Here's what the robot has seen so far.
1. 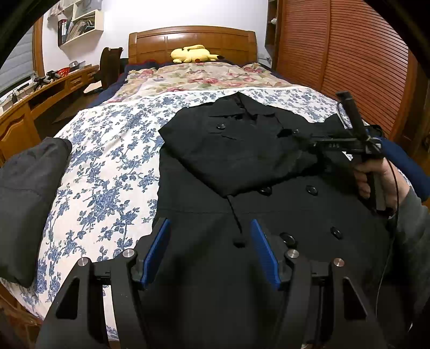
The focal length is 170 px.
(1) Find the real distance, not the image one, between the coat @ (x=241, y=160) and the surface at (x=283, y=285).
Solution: It comes to 9.1 inches.
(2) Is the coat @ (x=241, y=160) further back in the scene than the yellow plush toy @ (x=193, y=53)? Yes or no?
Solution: no
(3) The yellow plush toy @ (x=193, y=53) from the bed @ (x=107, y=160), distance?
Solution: ~58.5 inches
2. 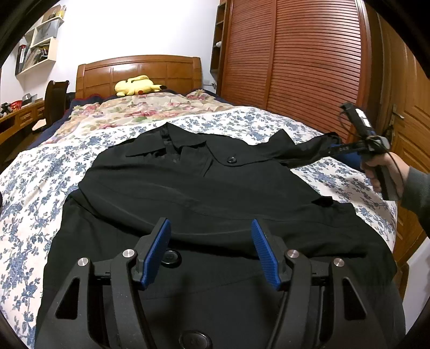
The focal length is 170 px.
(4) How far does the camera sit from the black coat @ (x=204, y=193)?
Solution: The camera is 10.5 inches from the black coat @ (x=204, y=193).
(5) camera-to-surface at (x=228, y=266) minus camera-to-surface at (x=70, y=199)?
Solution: About -1.7 inches.
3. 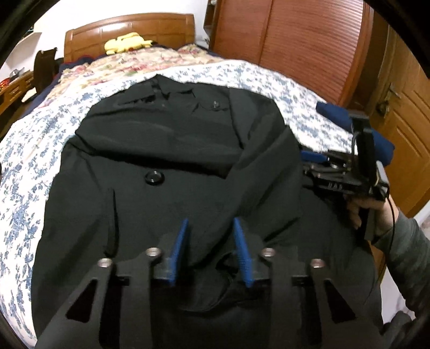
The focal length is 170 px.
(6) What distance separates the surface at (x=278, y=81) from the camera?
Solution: 23.3 inches, roughly.
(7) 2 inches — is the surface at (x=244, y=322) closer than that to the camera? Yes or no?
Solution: no
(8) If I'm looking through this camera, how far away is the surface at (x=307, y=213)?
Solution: Its depth is about 6.9 inches.
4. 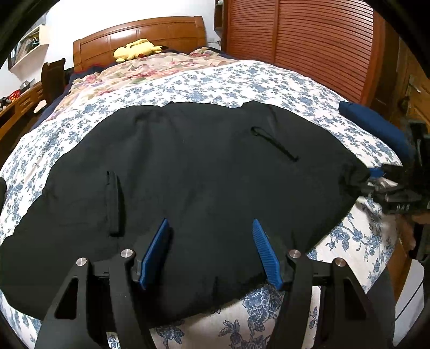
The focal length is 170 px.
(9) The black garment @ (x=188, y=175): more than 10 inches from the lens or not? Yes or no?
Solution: no
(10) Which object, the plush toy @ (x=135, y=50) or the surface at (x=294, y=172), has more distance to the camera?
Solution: That's the plush toy @ (x=135, y=50).
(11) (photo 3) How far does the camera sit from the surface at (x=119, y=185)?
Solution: About 7.0 inches from the camera.
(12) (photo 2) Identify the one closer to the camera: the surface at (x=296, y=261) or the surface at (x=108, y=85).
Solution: The surface at (x=296, y=261) sits closer.
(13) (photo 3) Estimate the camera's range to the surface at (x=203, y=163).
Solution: About 8.1 inches.
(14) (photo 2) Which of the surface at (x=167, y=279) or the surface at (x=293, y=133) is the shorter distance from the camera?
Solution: The closer one is the surface at (x=167, y=279).
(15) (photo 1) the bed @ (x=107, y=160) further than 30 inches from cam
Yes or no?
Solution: no
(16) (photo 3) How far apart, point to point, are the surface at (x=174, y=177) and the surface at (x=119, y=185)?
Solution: Roughly 2.7 inches.
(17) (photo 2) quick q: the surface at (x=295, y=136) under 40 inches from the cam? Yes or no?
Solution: yes
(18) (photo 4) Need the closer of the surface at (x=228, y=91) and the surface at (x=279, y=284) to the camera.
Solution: It looks like the surface at (x=279, y=284) is nearer.
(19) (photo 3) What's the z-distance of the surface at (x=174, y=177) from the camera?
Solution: Somewhere near 7.8 inches.
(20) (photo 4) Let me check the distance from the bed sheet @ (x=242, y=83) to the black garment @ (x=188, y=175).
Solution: It's about 18.9 inches.
